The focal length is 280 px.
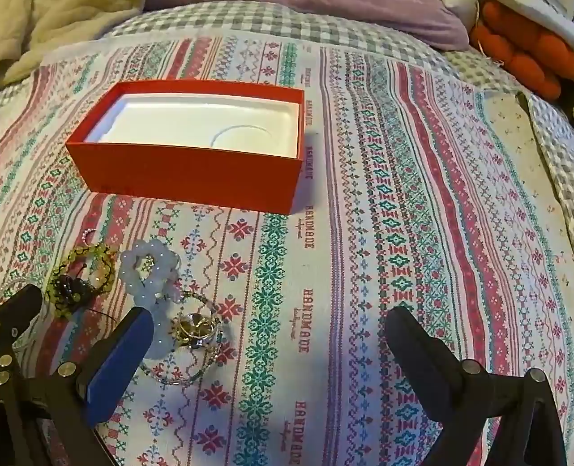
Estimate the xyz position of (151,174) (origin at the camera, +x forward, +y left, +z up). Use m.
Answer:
(0.189, 0.103, 0.044)

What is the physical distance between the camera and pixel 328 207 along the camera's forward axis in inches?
8.99

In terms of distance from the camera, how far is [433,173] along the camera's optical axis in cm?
26.7

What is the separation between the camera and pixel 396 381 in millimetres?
155

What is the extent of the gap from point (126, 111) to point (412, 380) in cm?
29.2

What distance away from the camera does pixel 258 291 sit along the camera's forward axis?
0.184 m

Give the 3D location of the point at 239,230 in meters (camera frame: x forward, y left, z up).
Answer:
(0.206, 0.036, 0.002)

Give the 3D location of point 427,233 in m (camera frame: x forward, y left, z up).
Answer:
(0.222, -0.125, 0.000)

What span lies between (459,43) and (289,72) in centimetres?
58.7

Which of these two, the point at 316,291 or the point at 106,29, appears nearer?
the point at 316,291

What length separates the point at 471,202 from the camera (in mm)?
254

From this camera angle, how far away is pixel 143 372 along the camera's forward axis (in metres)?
0.144

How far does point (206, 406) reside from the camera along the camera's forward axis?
5.51 inches

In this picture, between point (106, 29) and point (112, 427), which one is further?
point (106, 29)

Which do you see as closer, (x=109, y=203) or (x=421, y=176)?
(x=109, y=203)

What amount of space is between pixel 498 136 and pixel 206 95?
0.435m

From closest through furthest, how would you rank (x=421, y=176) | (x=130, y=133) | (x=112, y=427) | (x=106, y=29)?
(x=112, y=427) < (x=130, y=133) < (x=421, y=176) < (x=106, y=29)

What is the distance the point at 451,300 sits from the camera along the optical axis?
19.0 cm

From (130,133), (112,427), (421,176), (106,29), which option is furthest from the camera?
(106,29)

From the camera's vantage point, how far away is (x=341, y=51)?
34.0 cm

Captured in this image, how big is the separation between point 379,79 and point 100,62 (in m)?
0.436

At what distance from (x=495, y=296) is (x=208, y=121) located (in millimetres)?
301

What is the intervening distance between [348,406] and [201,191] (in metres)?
0.185
